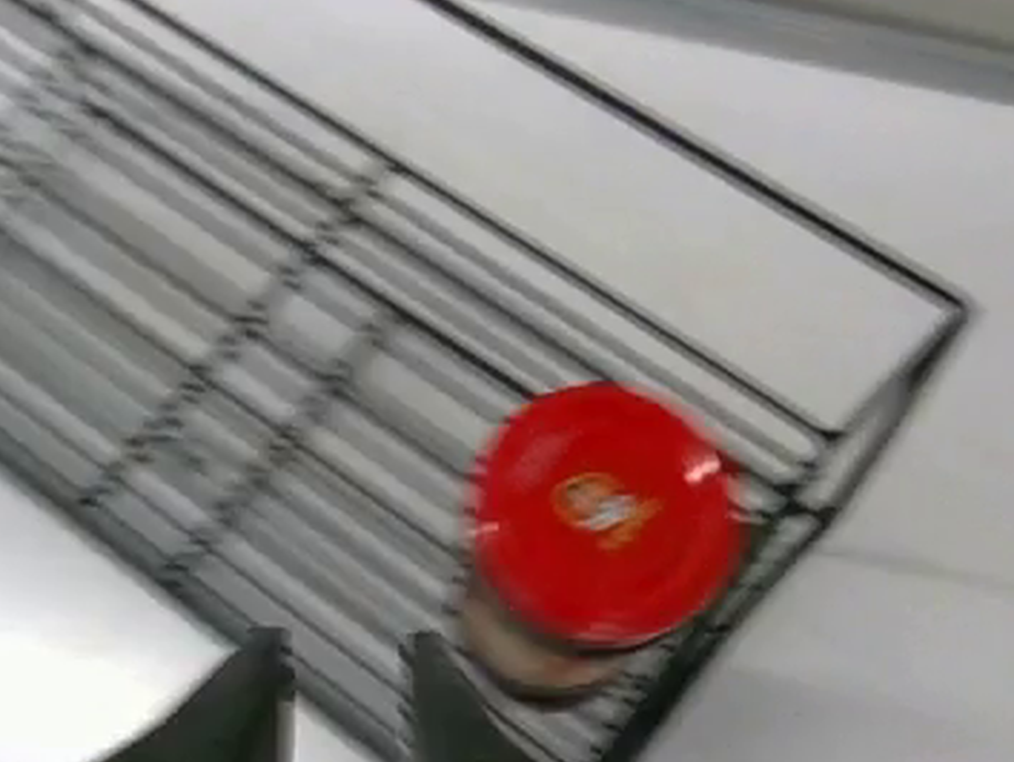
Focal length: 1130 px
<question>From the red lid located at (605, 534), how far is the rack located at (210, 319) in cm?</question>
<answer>37.0</answer>
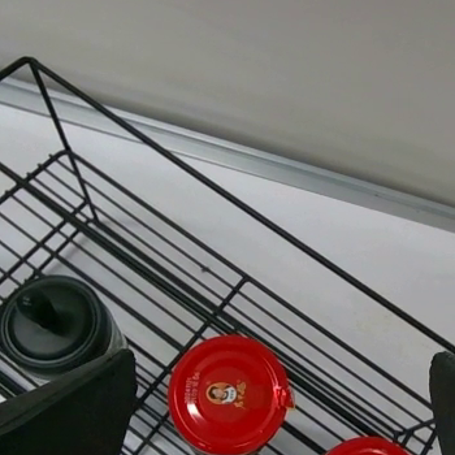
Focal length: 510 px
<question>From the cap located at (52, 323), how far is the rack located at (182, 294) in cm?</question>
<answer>26.9</answer>
